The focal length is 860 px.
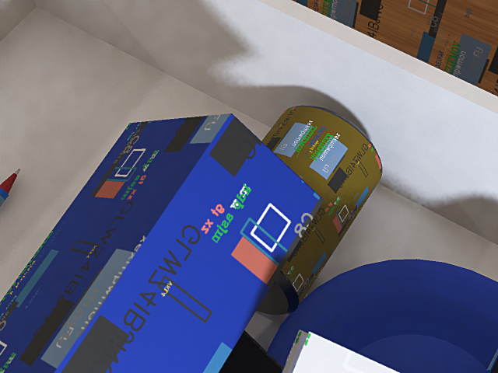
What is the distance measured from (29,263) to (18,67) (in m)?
0.224

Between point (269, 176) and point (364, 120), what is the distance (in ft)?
0.504

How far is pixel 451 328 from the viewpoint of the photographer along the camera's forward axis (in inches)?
20.05

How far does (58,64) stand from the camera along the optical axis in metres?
0.619

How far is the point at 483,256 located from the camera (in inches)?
21.37

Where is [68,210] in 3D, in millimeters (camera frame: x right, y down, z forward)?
(-95, 12, 450)

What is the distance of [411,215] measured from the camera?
1.829ft

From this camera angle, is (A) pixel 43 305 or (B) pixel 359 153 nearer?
(A) pixel 43 305

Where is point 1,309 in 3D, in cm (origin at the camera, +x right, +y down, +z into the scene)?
(-12.3, 6.1, 42.6)

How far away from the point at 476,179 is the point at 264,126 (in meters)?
0.155

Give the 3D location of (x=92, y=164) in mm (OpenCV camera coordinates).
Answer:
(-105, -15, 574)

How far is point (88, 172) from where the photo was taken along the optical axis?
1.873ft

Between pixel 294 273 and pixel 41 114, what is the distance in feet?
0.766

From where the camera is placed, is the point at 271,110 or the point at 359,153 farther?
the point at 271,110

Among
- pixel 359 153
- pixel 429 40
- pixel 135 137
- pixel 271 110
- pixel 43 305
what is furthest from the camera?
pixel 429 40

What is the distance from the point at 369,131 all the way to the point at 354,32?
0.073 m

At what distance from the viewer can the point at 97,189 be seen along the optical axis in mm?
437

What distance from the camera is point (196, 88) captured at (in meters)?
0.608

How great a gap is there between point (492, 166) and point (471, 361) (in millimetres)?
115

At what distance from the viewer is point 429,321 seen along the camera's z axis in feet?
1.677

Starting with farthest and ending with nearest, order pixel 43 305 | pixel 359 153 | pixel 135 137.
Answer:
pixel 359 153, pixel 135 137, pixel 43 305

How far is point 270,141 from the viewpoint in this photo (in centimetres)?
50.6

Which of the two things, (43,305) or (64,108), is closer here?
(43,305)
